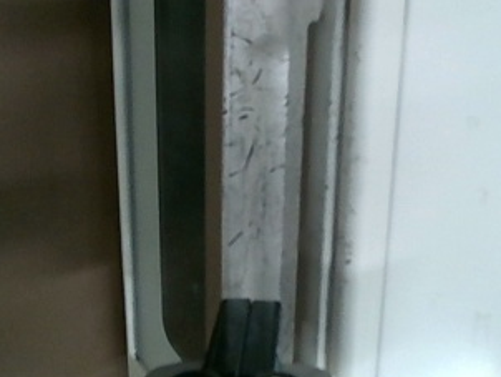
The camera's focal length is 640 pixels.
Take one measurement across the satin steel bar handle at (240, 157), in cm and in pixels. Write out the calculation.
True size ≈ 2.5 cm
Edge pixels: (205, 157), (302, 158)
Size in pixels = √((302 − 205)² + (158 − 157)²) = 97 px
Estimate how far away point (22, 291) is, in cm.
33.2
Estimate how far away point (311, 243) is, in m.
0.17
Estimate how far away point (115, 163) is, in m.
0.34
